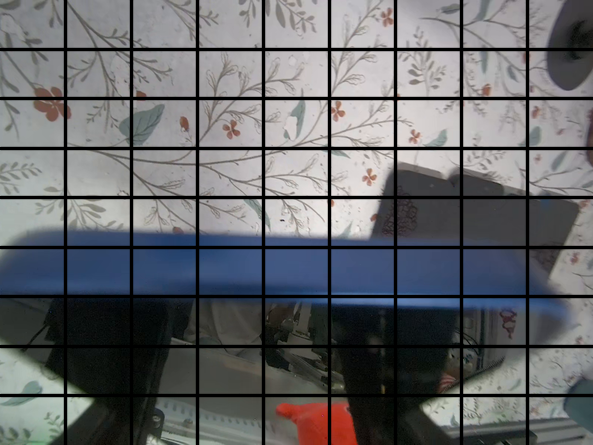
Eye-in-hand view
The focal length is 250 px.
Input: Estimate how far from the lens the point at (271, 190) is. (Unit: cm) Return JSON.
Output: {"result_cm": 19.3}
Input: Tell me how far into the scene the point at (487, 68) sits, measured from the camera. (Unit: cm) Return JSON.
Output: {"result_cm": 25.1}
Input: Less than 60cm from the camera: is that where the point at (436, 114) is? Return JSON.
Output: {"result": true}
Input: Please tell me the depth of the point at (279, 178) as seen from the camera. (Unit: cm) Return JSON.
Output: {"result_cm": 19.3}
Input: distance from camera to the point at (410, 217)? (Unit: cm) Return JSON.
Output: {"result_cm": 24.8}
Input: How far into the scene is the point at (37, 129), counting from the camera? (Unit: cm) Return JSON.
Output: {"result_cm": 12.5}
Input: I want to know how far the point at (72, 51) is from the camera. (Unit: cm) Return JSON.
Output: {"result_cm": 12.4}
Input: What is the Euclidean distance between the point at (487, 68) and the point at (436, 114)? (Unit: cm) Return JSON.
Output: {"result_cm": 6.2}
